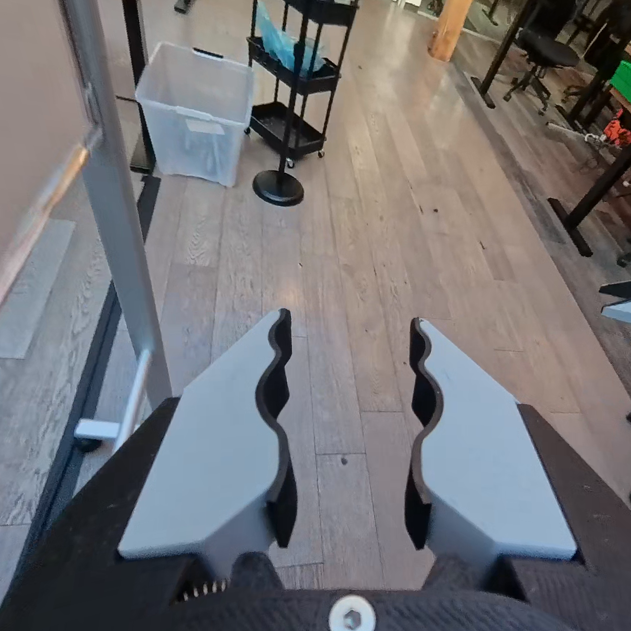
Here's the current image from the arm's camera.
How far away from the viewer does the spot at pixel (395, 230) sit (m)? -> 2.025
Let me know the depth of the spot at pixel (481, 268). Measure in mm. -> 1987
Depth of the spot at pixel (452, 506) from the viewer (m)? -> 0.063
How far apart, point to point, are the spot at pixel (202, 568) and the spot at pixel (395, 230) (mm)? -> 2070
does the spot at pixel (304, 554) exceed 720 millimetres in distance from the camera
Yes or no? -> yes
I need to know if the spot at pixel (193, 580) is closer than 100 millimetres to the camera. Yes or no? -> yes
